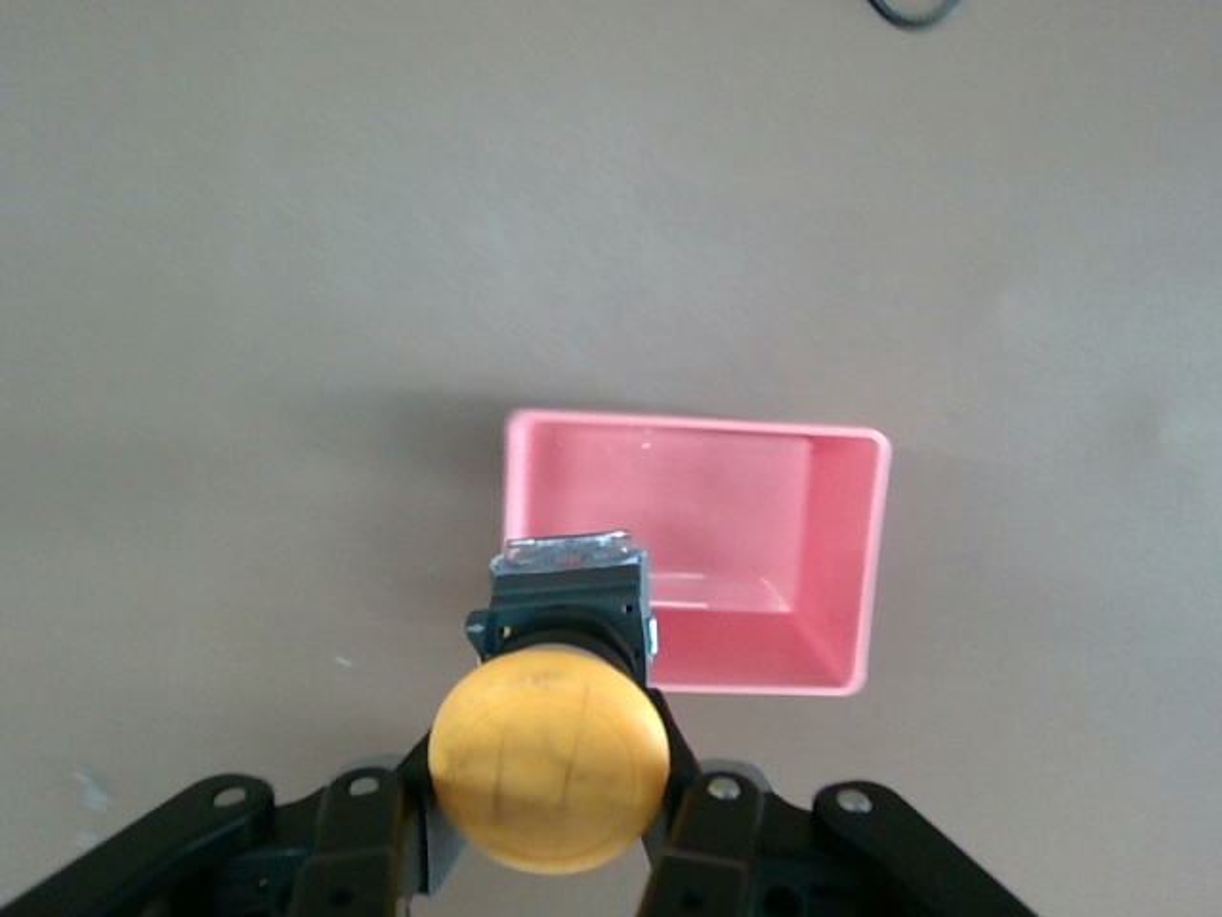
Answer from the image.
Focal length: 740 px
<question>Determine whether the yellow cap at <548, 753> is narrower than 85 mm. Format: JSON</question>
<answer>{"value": true}</answer>
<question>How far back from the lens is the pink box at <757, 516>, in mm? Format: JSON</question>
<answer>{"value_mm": 356}</answer>
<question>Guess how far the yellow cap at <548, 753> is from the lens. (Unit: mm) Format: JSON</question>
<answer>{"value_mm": 115}</answer>
